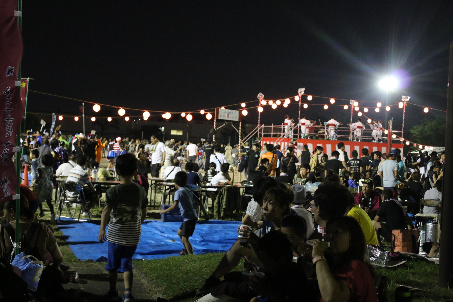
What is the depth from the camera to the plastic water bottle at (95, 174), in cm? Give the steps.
Edges: (94, 166), (94, 181)
True size across the view ~ 38.3 cm
Size in the image = 181 - 166 = 15 px
Focal length ~ 400 px
Distance = focal length * true size / size in the image = 400 * 38.3 / 15 = 1021.3 cm
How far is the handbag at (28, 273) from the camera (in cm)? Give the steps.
Edges: (11, 262), (41, 274)
True size across the view ~ 27.0 cm
Size in the image = sqrt((41 - 11)**2 + (274 - 262)**2) = 32 px
Distance = focal length * true size / size in the image = 400 * 27.0 / 32 = 337.5 cm
